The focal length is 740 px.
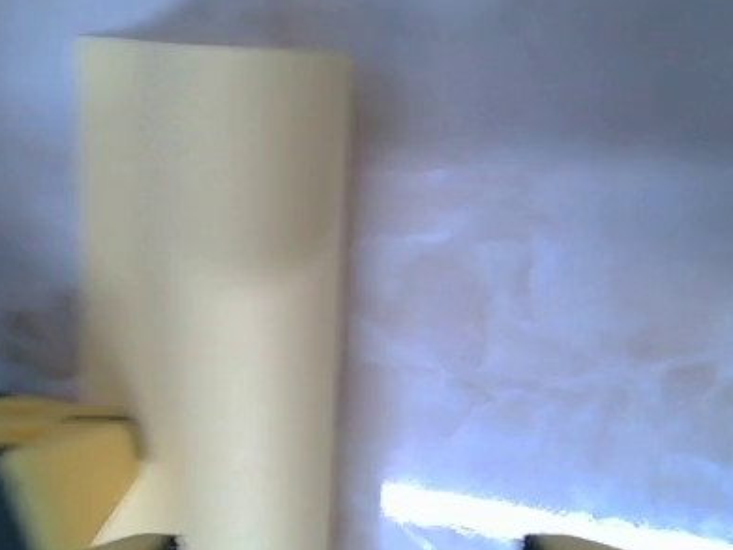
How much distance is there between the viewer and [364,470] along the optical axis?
16.9cm

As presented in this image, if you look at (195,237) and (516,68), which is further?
(195,237)

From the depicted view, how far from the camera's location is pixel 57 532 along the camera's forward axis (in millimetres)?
163

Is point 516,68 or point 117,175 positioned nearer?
point 516,68

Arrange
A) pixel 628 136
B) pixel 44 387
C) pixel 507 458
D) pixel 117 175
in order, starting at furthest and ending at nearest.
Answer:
1. pixel 44 387
2. pixel 117 175
3. pixel 507 458
4. pixel 628 136

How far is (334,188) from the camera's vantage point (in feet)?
0.516

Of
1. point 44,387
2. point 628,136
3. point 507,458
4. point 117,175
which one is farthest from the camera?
point 44,387

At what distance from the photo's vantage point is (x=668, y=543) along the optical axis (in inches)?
5.72

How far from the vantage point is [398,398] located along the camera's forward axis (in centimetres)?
16.2

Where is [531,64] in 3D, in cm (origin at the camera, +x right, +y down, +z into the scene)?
(3.0, -3.9, 13.7)

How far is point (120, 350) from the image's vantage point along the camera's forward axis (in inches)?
7.48

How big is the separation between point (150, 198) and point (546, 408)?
10.3 centimetres

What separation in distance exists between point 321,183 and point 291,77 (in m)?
0.023

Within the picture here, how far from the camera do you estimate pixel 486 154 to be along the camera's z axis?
0.471 ft

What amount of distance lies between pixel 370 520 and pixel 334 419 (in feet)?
0.084

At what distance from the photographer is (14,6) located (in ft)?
0.592

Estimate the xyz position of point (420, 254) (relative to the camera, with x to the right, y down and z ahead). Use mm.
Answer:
(11, -4, 153)

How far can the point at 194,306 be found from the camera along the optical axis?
17.8 cm

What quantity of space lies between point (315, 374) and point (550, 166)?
0.070m

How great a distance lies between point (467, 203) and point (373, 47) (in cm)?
3.6

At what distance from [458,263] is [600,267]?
2.8cm

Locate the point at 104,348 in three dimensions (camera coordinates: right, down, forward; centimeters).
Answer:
(-6.9, 1.9, 19.2)

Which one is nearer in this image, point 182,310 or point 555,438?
point 555,438
